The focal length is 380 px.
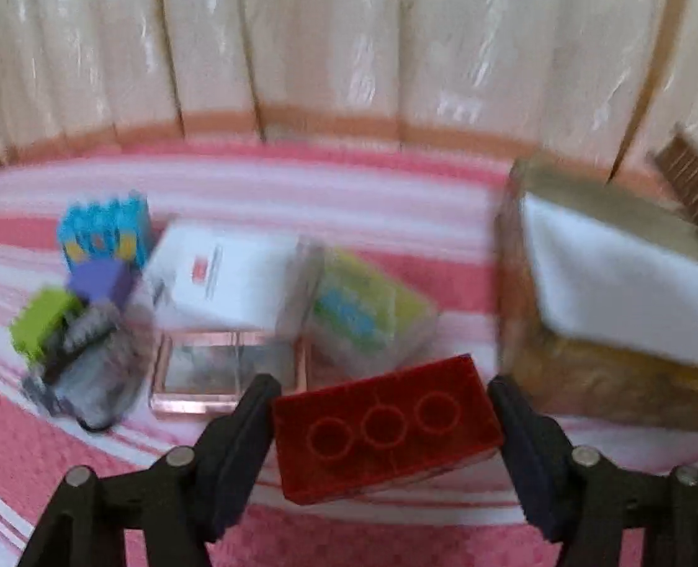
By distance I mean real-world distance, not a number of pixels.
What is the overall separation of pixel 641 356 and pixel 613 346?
1.5 centimetres

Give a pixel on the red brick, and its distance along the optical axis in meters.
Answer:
[388,434], 0.100 meters

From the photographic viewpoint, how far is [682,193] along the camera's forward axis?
0.327 feet

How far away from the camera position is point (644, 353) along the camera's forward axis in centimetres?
11.7

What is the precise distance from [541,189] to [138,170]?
38.6 cm

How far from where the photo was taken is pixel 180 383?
14.5 cm

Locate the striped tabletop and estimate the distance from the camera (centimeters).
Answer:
(394, 561), 11.0 centimeters

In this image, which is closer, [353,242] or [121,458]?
[121,458]

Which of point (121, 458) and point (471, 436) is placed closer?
point (471, 436)

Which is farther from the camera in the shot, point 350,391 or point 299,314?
point 299,314

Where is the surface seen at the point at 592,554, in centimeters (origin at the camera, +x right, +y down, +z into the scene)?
(4.0, 4.7, 4.2)

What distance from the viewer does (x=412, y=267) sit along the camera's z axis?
23.9cm

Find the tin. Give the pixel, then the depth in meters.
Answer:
[655, 388], 0.122 meters

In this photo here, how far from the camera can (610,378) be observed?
128mm

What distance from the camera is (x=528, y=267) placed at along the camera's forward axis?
0.16 metres

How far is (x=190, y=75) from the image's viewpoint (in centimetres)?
33.1

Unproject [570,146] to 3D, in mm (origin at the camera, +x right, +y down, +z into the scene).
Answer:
(250, -158, 360)

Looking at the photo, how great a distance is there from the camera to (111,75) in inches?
12.98

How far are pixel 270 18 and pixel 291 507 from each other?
411 millimetres

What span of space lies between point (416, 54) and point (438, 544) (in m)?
0.39
